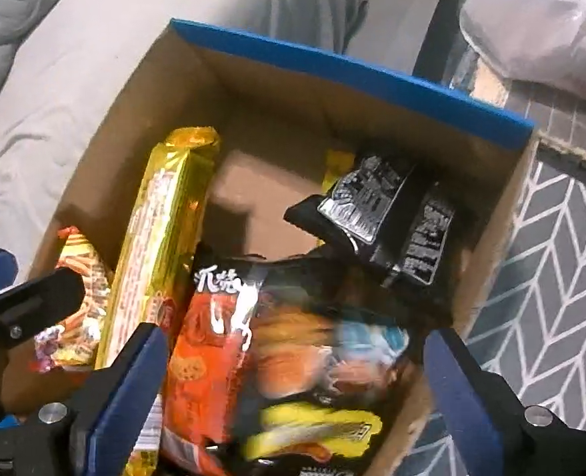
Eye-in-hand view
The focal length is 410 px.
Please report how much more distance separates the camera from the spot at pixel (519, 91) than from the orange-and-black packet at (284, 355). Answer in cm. 23.6 centimeters
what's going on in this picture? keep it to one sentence a gripper is reaching over an open cardboard box with a blue edge that holds several shiny, colourful snack packets.
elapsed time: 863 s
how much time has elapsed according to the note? 863 seconds have elapsed.
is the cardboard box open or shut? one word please open
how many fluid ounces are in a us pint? 16 fluid ounces
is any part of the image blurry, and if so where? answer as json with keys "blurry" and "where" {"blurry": true, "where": "the lower middle, over the front of a colourful packet"}
